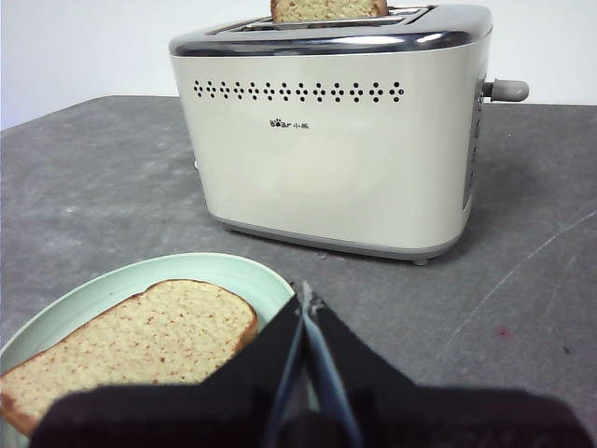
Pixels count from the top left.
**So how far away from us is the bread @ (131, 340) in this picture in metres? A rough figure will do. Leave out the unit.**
0.27

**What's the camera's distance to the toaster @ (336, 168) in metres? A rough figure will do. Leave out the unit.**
0.32

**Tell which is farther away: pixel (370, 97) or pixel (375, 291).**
pixel (375, 291)

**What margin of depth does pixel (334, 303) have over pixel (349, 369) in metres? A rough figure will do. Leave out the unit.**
0.23

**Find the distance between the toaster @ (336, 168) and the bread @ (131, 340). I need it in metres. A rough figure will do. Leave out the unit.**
0.18

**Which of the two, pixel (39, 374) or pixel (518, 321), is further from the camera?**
pixel (518, 321)

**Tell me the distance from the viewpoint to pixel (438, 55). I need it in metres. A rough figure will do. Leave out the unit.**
0.26

